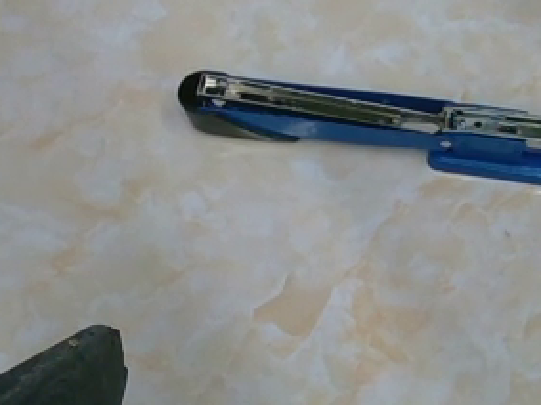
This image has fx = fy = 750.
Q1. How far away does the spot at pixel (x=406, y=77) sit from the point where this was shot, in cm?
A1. Close to 43.3 cm.

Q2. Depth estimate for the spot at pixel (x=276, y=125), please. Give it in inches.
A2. Somewhere near 15.9 in.

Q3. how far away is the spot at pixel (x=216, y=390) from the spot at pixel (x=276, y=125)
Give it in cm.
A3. That's roughly 14.2 cm.

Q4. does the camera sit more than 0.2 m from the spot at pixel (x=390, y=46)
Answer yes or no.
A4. yes

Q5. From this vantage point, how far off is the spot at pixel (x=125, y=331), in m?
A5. Around 0.382 m.

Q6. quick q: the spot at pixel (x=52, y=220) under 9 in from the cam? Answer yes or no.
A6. no

